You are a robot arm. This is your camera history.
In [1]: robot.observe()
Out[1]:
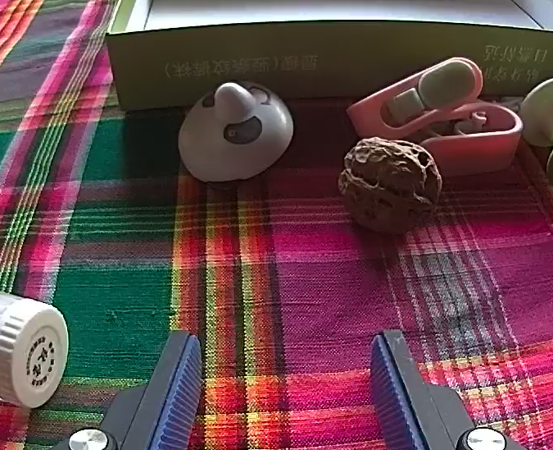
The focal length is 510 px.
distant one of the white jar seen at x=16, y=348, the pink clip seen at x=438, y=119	pink clip
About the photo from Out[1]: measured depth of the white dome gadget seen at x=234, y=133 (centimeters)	16.1
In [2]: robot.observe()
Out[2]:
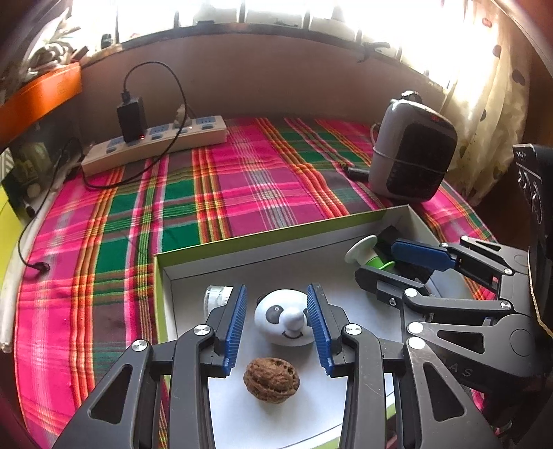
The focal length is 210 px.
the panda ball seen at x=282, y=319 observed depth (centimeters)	12.1
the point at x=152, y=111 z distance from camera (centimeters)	33.8
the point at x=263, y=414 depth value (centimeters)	9.7
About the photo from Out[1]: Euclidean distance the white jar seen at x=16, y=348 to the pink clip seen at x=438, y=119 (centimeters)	14.9
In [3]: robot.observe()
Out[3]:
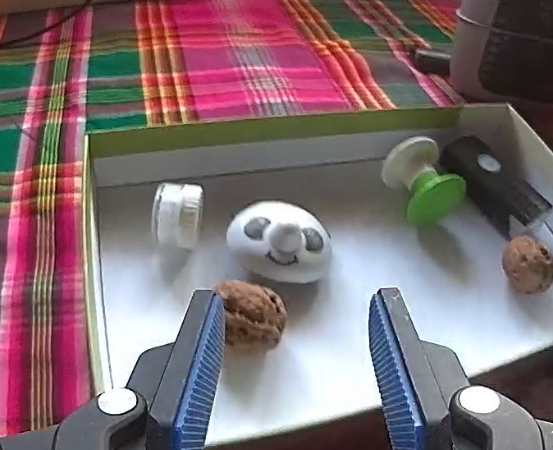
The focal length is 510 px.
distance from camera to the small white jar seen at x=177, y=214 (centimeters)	20.1
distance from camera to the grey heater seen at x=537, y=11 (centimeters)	27.3
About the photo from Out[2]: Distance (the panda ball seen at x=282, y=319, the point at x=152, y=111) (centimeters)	46.2
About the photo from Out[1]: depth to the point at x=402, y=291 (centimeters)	14.0
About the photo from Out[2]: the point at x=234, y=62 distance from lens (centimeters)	32.1
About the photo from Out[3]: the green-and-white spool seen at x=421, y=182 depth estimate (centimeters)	23.0
